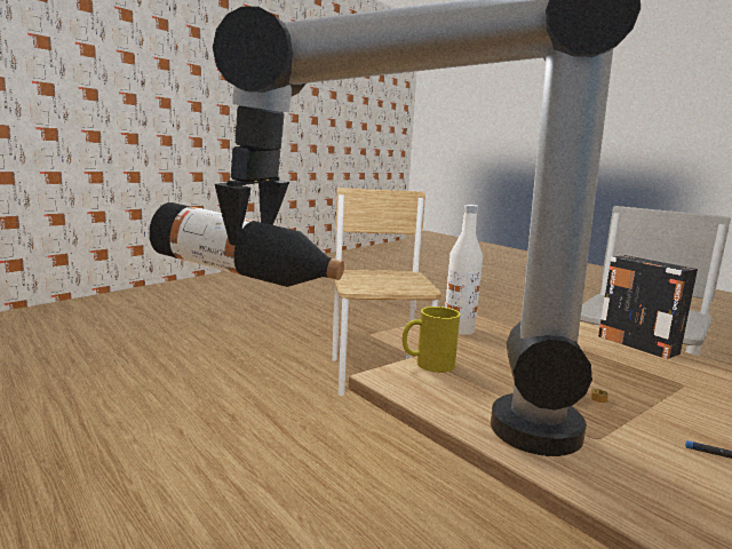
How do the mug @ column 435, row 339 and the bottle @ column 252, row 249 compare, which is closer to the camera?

bottle

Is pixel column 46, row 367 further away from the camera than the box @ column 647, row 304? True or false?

True

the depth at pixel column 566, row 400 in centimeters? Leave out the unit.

73

